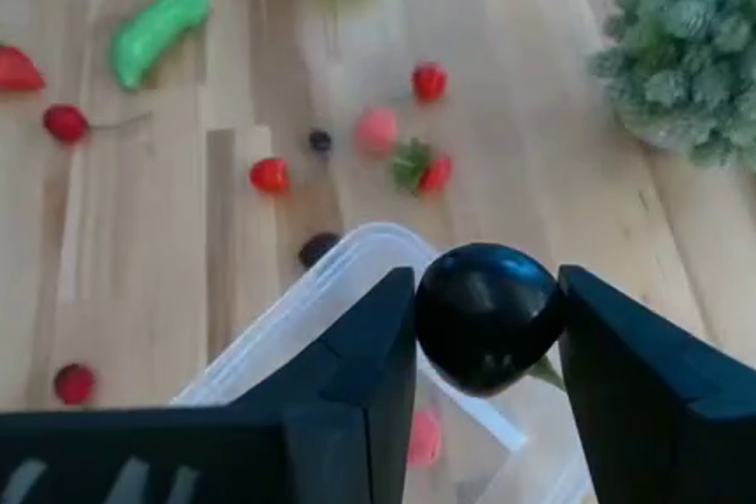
Prompt: side-to-side offset of the strawberry near (2, 70) from fingertips
(Unit: inches)
Response: Left: 12.1 in.

Prompt: How much space is there between your fingertips and the dark cherry near (489, 305), in inches?
Response: 0.7 in.

Prompt: Question for the scene: gripper goes 5 in ahead in its facing direction — is the strawberry near (2, 70) still beyond it? Yes or no?
Response: Yes.

